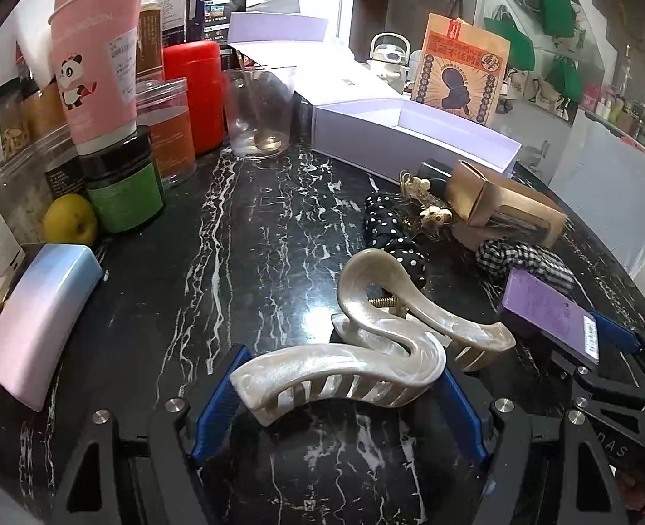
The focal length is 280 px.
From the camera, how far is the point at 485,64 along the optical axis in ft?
1.07

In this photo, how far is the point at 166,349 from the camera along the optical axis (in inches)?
5.17

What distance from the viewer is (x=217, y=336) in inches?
5.56

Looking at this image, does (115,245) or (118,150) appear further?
(115,245)

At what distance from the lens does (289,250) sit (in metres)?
0.19

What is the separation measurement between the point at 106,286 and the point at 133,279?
0.081 ft

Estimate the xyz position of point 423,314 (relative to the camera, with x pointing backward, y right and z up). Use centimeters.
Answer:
(-11.3, 4.3, -2.2)

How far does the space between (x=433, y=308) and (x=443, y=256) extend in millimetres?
98

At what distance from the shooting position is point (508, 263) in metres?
0.17

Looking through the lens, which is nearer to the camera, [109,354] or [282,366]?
[282,366]

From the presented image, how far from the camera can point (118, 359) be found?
0.12 m

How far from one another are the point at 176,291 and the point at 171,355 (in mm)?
46

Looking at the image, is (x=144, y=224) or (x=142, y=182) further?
(x=144, y=224)

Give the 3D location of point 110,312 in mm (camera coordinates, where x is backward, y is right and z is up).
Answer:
(-145, -142, -31)

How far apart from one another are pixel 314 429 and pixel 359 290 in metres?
0.07

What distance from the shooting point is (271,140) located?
0.971 ft

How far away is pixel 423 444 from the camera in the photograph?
102 millimetres

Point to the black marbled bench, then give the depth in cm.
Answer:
(246, 239), 20.2 cm

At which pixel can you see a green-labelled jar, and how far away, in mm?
[125, 189], 178 mm
